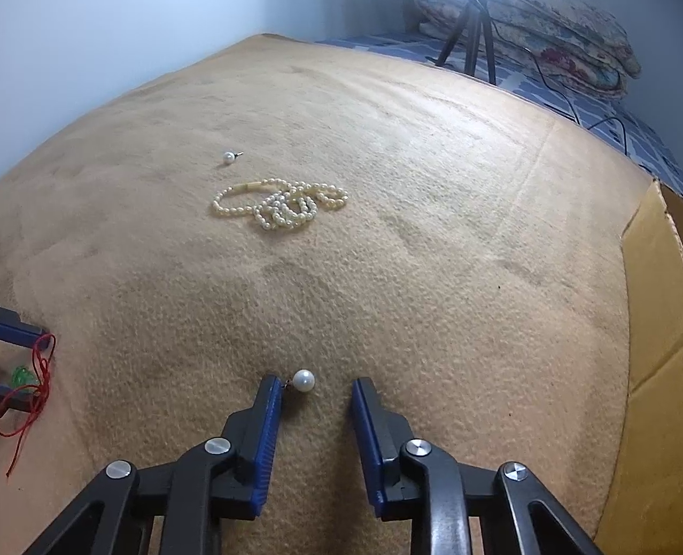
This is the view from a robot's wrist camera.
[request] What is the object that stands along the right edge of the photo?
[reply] It is an open cardboard box, only part of which is visible.
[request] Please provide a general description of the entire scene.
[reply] A robotic gripper with open, dark jaws extends over a surface covered in brown, textured fabric, on which small pieces of pearl-like jewellery are lying. Part of another dark device with a red cord appears at the left edge, and a cardboard box stands at the right edge. In the background, there are pale walls, folded patterned bedding, the legs of a dark stand and a dark cable.
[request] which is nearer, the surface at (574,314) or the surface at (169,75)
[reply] The surface at (574,314)
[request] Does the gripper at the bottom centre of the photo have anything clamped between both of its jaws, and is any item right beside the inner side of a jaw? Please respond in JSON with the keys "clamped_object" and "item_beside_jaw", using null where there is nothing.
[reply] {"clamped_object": null, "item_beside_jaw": "small stud with a white pearl-like bead"}
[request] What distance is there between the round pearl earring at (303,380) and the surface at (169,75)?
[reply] 21.6 inches
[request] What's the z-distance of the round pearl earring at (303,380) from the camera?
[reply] 4.6 inches
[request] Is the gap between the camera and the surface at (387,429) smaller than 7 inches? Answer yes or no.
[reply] Yes
